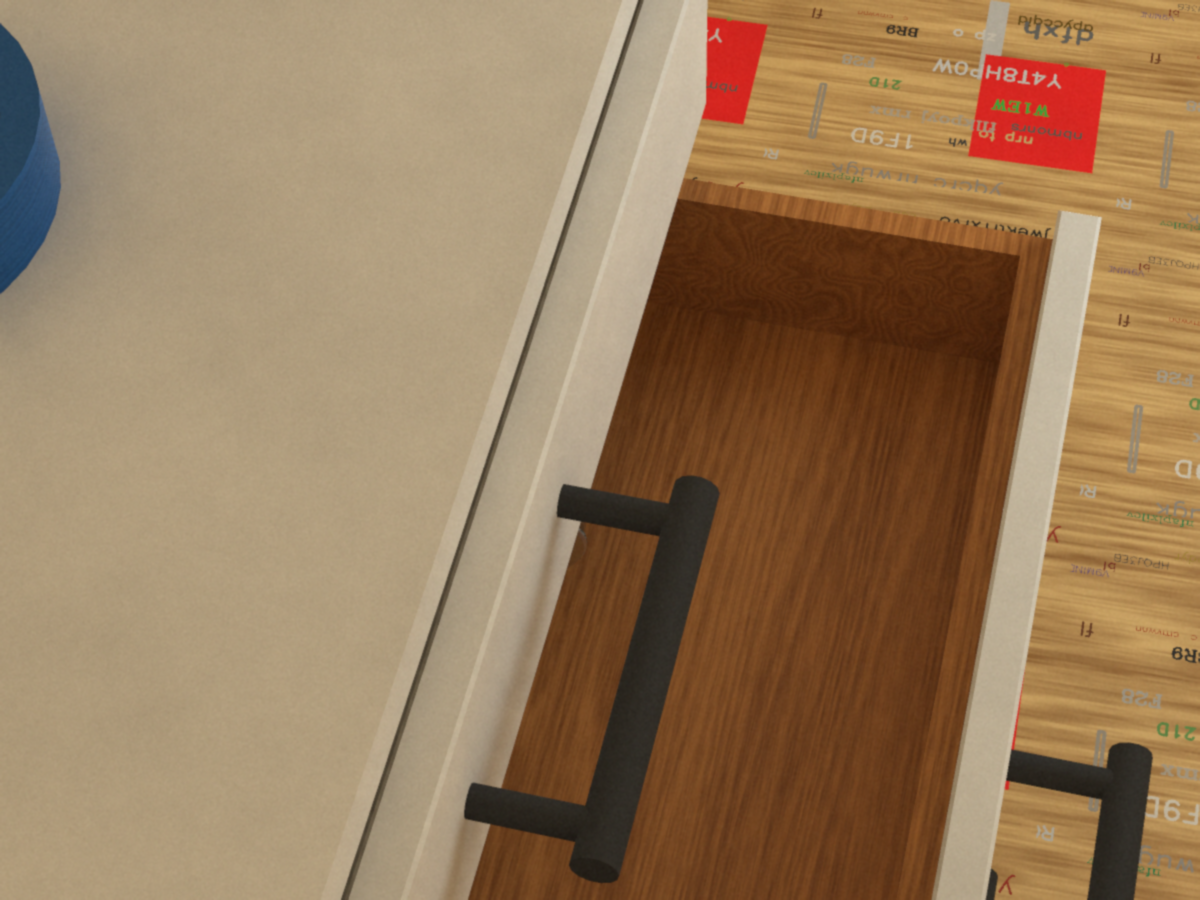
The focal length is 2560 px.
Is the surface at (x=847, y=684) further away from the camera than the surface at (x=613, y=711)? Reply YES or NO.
YES
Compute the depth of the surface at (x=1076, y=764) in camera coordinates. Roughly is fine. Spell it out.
six hundred thirty-six millimetres
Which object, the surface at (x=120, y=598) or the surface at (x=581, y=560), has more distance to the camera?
the surface at (x=581, y=560)
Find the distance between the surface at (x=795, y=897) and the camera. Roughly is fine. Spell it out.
six hundred fifty-two millimetres
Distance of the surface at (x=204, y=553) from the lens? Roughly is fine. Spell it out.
five hundred twenty-nine millimetres
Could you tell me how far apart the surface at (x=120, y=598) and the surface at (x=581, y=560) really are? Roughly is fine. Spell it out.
two hundred thirteen millimetres
